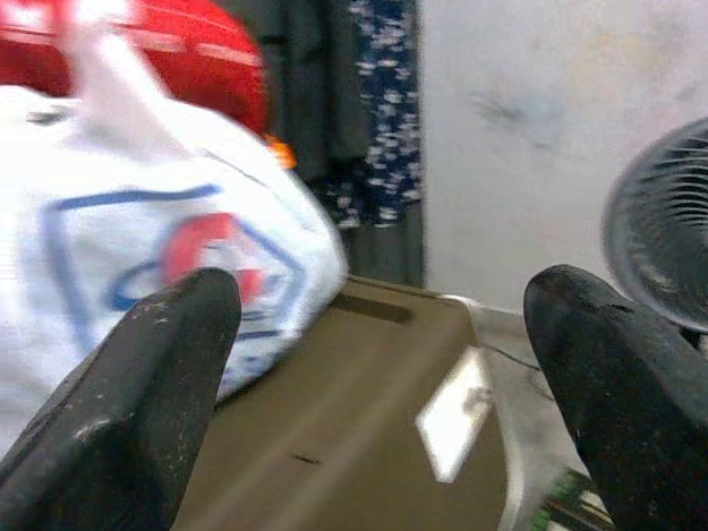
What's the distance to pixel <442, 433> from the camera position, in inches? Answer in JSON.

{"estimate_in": 12.6}

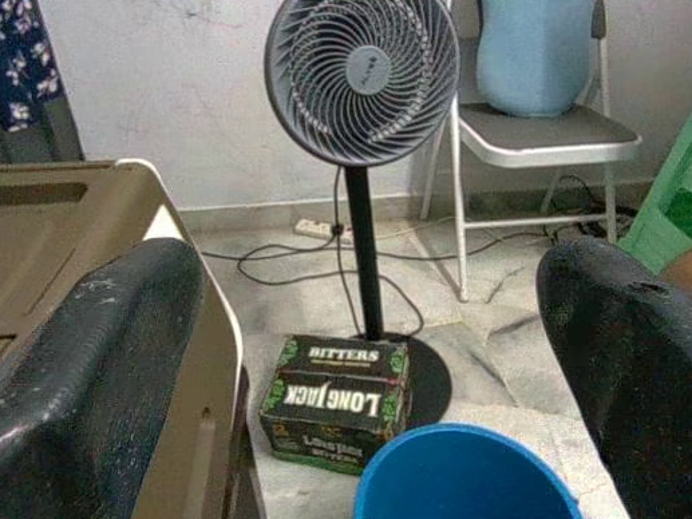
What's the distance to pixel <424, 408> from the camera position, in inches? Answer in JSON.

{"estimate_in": 40.9}

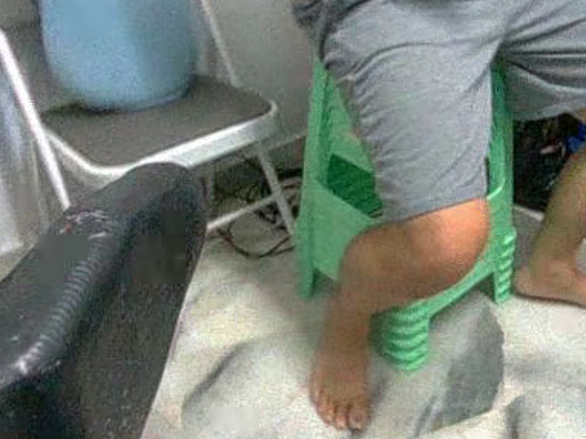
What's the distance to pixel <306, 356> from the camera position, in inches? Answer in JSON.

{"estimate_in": 45.4}

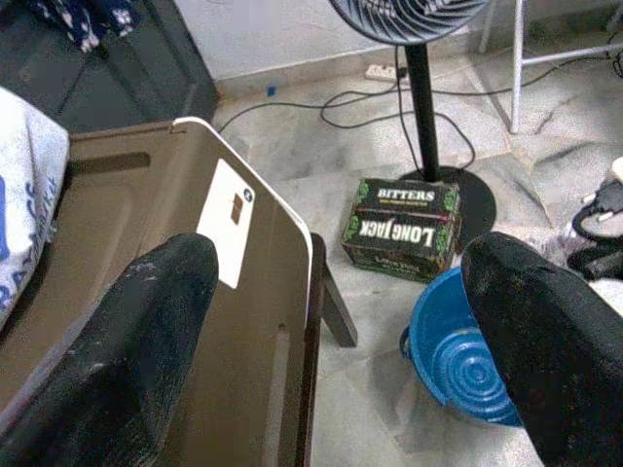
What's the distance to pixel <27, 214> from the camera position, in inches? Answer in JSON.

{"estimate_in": 10.4}

